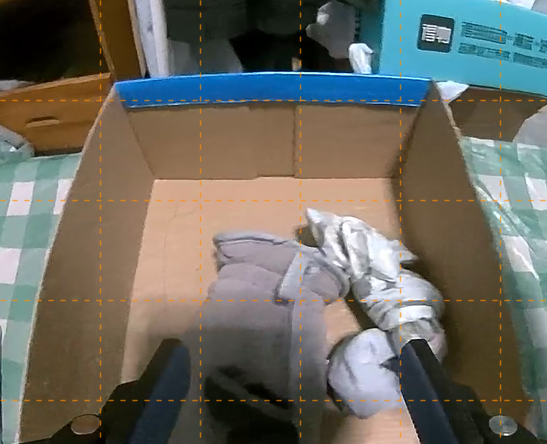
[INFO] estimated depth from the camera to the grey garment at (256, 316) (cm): 23
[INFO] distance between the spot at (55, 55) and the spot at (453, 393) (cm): 103
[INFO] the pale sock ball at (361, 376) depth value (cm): 21
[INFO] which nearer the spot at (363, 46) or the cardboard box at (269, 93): cardboard box at (269, 93)
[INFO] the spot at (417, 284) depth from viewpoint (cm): 23
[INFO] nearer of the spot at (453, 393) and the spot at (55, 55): spot at (453, 393)
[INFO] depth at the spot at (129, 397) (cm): 8
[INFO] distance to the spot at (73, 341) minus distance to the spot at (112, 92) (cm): -5
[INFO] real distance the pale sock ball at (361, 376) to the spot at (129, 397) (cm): 16
